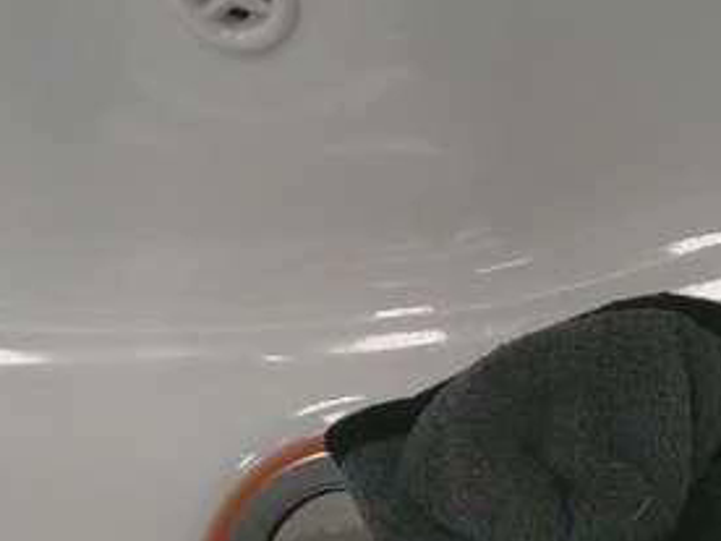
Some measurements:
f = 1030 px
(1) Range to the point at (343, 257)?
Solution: 27.7 cm.
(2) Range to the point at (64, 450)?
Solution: 29.9 cm.
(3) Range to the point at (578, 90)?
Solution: 23.7 cm.
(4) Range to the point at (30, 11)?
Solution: 26.2 cm.
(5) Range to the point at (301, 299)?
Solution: 28.6 cm.
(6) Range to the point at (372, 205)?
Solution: 26.7 cm.
